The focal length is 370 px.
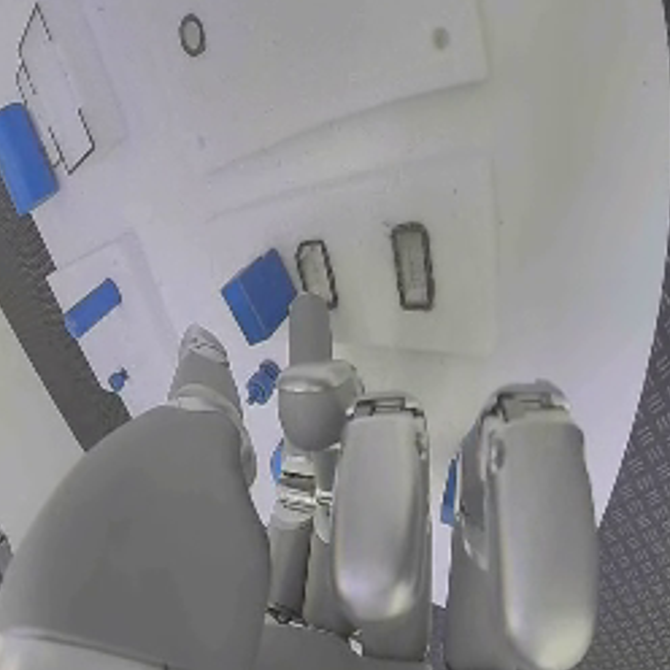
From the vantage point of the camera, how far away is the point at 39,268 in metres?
0.30

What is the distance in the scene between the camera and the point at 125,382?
0.26 m

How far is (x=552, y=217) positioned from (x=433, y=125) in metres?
0.04

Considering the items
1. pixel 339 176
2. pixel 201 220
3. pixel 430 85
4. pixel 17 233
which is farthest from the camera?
pixel 17 233

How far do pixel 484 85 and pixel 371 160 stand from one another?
42mm

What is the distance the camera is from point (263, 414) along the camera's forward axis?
21.8cm

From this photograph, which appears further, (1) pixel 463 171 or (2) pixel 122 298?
(2) pixel 122 298

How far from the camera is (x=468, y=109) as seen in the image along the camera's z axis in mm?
103

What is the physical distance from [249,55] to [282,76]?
0.046 feet

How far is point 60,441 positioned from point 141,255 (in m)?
1.49

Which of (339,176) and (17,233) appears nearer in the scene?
(339,176)

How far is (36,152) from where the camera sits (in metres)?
0.19

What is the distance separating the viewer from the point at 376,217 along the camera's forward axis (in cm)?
12.6

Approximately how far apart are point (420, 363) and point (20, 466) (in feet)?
5.43

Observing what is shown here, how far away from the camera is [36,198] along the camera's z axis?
200mm

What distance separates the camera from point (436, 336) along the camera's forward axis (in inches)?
5.27

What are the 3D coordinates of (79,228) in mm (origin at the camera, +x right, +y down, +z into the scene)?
(-185, -72, 227)

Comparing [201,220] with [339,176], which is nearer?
[339,176]

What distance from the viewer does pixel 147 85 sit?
0.480ft

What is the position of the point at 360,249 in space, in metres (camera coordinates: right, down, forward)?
(0.010, -0.024, 0.134)

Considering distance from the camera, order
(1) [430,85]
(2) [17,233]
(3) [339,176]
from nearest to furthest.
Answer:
(1) [430,85] < (3) [339,176] < (2) [17,233]

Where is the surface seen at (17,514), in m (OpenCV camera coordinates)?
(-1.277, 0.559, 1.021)

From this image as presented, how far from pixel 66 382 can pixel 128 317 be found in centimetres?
30.7
